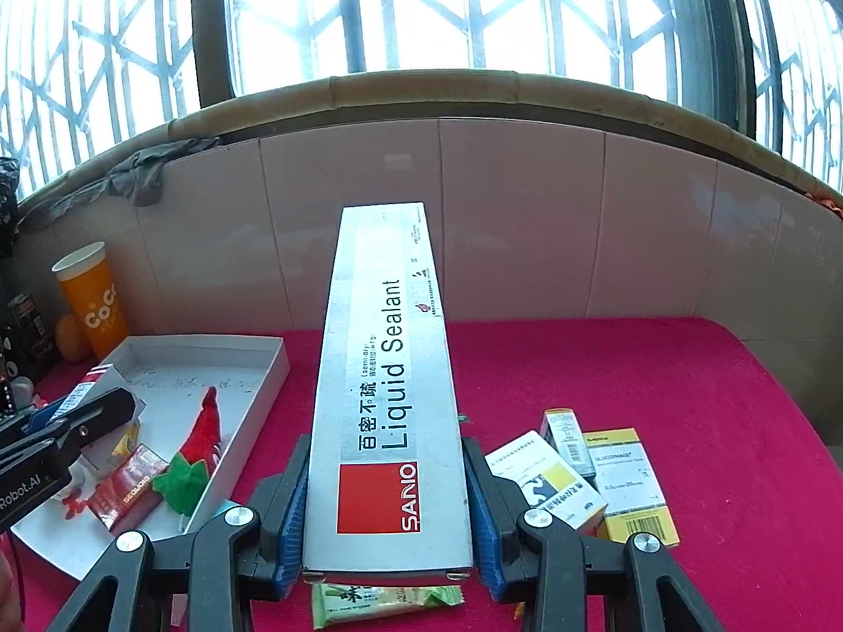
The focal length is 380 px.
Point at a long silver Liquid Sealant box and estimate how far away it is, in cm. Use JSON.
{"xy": [385, 380], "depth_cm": 11.2}
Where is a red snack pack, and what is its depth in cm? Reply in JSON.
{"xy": [130, 493], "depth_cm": 24.9}
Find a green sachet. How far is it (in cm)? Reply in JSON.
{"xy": [385, 601], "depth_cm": 19.7}
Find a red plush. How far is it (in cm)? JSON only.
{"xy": [204, 441], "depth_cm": 28.5}
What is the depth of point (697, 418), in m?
0.285
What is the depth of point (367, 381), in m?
0.113
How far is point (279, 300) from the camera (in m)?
0.466
